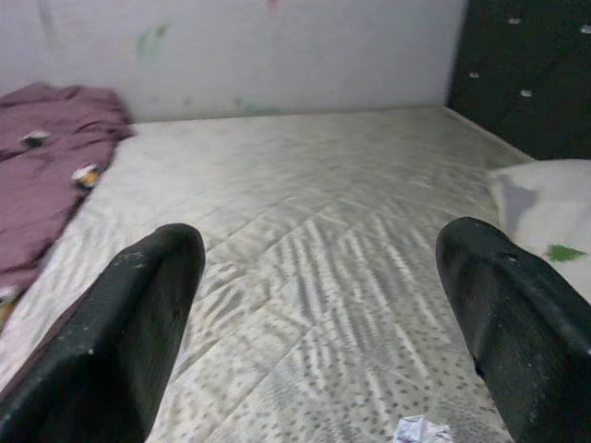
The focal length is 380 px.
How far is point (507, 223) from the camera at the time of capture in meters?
0.745

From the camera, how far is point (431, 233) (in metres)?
0.808

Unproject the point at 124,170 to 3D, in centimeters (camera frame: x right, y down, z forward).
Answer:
(-48.8, -15.0, 105.1)

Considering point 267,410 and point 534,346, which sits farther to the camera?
point 267,410

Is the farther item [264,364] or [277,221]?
[277,221]

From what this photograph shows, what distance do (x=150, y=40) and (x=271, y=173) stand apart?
0.673 meters

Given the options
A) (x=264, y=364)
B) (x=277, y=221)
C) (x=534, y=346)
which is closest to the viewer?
(x=534, y=346)

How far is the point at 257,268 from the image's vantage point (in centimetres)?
71.8

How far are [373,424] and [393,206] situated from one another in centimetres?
53.6

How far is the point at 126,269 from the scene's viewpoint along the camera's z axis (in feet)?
0.237

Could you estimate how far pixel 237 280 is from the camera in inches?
27.14

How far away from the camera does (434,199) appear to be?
0.923 m

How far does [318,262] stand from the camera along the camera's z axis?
0.729 meters

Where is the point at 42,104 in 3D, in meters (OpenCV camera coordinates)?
(-0.816, -0.382, 1.194)

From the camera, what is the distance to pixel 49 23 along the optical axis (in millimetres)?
1177

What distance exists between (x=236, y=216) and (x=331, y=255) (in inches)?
9.76

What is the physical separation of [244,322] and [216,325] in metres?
0.044

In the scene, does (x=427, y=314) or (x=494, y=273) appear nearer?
(x=494, y=273)

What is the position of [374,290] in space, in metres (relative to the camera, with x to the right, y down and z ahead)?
(0.136, 0.119, 0.667)

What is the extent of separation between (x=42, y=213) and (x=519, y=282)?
98.2cm

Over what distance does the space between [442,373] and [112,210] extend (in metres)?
0.770

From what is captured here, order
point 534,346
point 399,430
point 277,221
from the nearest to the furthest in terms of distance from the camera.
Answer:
point 534,346 → point 399,430 → point 277,221

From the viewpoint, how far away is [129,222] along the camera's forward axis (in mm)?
840
